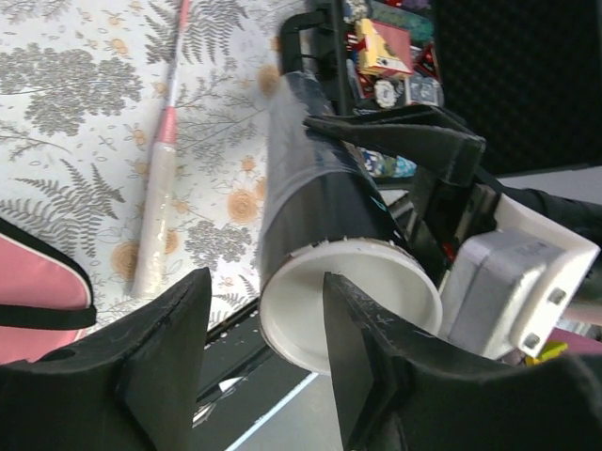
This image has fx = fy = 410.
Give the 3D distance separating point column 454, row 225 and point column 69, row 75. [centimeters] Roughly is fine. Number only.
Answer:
38
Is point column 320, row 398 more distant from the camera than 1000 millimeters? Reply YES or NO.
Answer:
NO.
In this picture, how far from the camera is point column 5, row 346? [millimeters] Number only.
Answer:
323
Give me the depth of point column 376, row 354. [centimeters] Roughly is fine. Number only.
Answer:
8
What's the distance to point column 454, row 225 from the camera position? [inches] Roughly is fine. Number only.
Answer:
8
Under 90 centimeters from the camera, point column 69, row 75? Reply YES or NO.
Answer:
YES.
